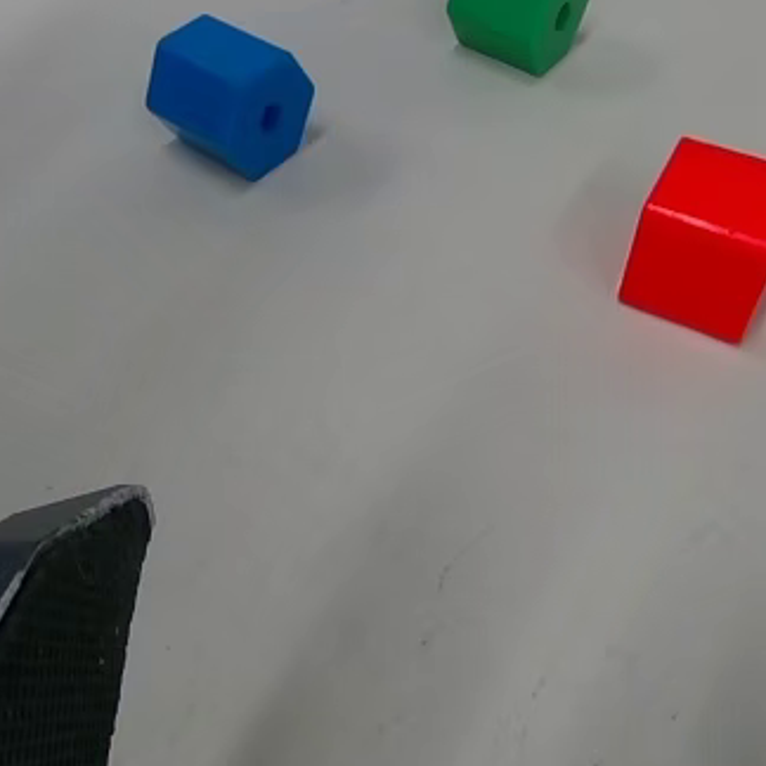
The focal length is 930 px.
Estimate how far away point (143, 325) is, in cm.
20.5
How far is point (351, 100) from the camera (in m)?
0.259
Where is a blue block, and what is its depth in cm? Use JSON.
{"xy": [230, 95], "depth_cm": 21.4}
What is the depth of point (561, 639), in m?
0.161
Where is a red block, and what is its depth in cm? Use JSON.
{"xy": [715, 235], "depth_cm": 18.6}
